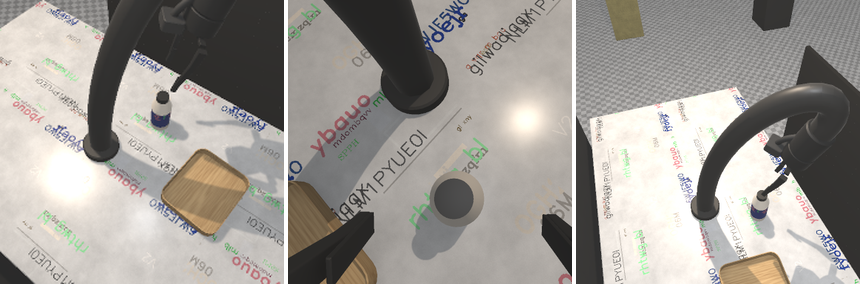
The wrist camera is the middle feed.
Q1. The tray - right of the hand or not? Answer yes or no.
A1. no

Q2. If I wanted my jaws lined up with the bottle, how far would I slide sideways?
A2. left: 1 mm

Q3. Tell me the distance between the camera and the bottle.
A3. 176 mm

